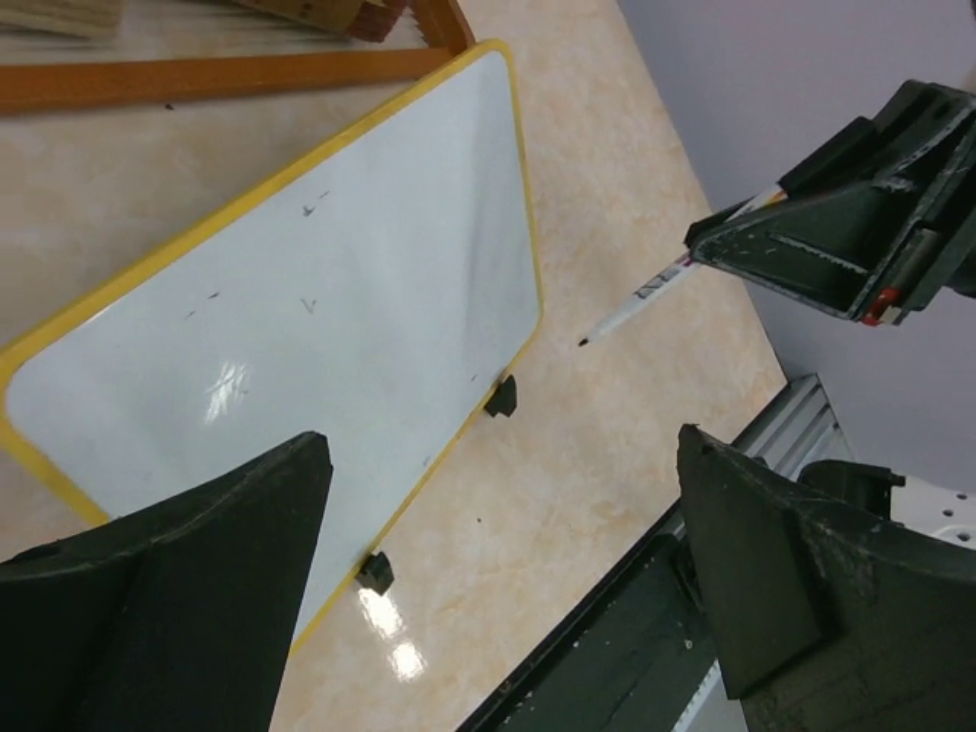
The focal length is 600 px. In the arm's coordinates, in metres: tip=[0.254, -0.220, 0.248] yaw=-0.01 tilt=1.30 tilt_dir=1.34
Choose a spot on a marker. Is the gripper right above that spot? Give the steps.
Marker: pixel (641, 298)
Going straight down, the gripper lands at: (247, 521)
Offset right in the image: about 0.140 m
Offset up in the image: about 0.108 m
Image right, in the arm's axes = (cos(yaw), sin(yaw)) = (cos(-0.01), sin(-0.01)) = (1.000, -0.010)
Image up, in the arm's axes = (-sin(yaw), cos(yaw)) = (0.010, 1.000)
Move = offset right * image right + offset up * image up = 0.140 * (1.000, -0.010) + 0.108 * (0.010, 1.000) = (0.141, 0.107) m
Goal = tip + move = (0.254, -0.220) + (0.141, 0.107) = (0.395, -0.113) m
Length of the move = sqrt(0.141^2 + 0.107^2) = 0.177 m
Lined up (within 0.02 m)? 0.177 >= 0.02, so no
